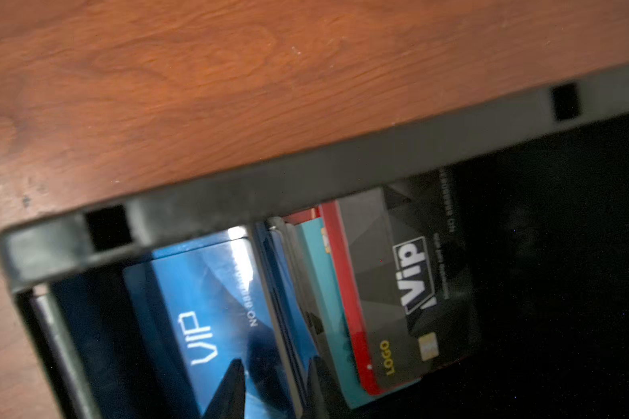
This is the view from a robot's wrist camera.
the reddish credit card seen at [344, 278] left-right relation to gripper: right
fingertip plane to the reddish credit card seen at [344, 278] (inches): 1.1
